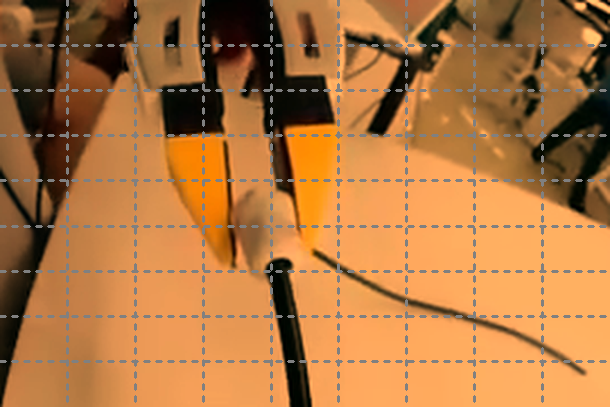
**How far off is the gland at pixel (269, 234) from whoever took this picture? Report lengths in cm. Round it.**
Around 16 cm.

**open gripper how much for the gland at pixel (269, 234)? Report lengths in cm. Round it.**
2 cm wide.

